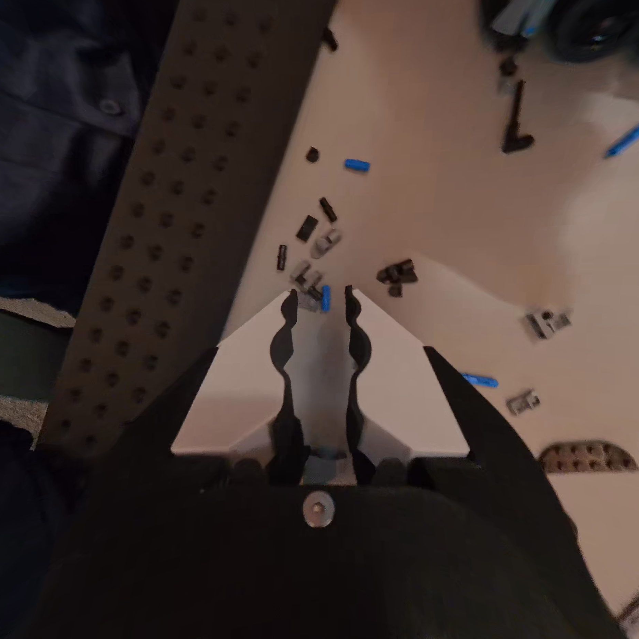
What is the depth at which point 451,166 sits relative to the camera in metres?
0.167

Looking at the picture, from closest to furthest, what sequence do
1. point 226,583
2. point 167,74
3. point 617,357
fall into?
point 226,583, point 617,357, point 167,74

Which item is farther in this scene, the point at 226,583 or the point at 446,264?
the point at 446,264

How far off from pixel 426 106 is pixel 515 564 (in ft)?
0.708

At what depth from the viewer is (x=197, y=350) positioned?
17.8cm

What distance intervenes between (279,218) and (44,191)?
0.161 m

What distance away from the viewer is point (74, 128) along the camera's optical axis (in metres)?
0.194

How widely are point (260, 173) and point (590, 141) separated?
0.193m

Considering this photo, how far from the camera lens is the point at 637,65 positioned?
0.151 meters

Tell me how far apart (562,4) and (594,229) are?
0.378ft

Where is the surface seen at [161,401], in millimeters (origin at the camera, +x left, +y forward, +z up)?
(42, 74, -22)

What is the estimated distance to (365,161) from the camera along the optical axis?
0.170m

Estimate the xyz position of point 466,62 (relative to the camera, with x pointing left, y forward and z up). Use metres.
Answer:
(-0.090, 0.166, 0.157)

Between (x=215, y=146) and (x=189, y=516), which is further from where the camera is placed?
(x=215, y=146)

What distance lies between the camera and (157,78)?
177 millimetres

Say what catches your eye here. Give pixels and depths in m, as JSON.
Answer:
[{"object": "short blue plastic pin", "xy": [325, 298], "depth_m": 0.174}, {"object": "grey desk", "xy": [456, 220], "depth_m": 0.166}]

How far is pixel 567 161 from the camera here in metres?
0.156

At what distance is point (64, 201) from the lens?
0.199 m
